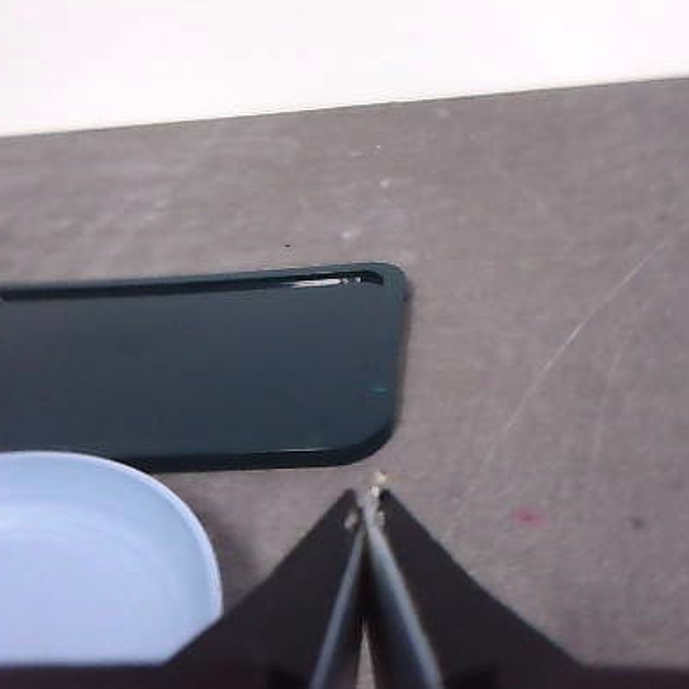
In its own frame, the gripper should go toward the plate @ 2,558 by 137 millimeters left and 110 millimeters down.
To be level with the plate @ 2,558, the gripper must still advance 142 millimeters.
